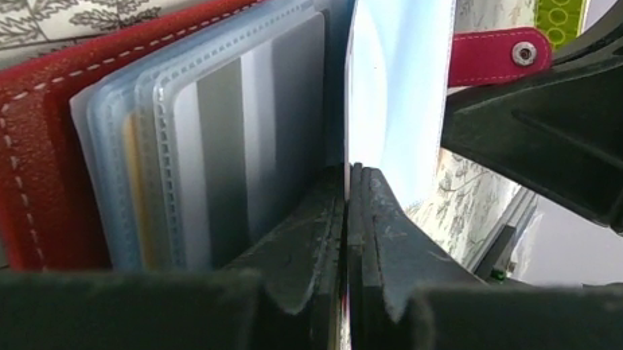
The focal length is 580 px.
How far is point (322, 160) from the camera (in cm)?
14.2
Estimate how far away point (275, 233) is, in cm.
9.5
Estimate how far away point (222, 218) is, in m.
0.104
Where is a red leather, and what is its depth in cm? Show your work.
Position in the image: (483, 66)
Edge pixels: (496, 31), (501, 82)
Size in pixels = sqrt((501 - 496)^2 + (82 - 31)^2) = 51 px
True size: about 1.9 cm
Distance = focal length * true size / size in pixels = 580 * 1.9 / 51 = 21.6 cm
